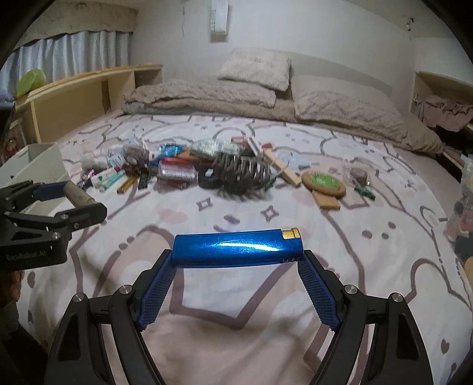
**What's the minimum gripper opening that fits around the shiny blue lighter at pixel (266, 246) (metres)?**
0.021 metres

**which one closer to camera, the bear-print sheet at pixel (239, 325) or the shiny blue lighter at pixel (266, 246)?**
the shiny blue lighter

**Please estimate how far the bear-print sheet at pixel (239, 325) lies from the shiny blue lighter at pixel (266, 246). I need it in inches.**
3.6 inches

